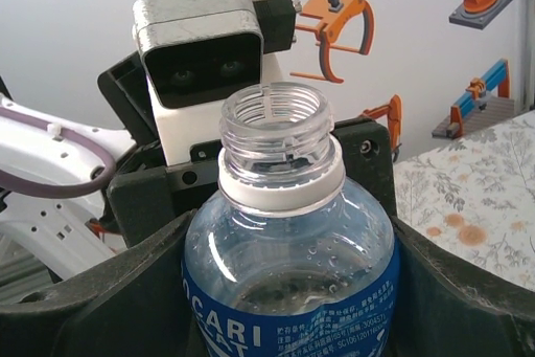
What's the straight-line gap from fingertip to the bottle at (291, 261)? 4.9 centimetres
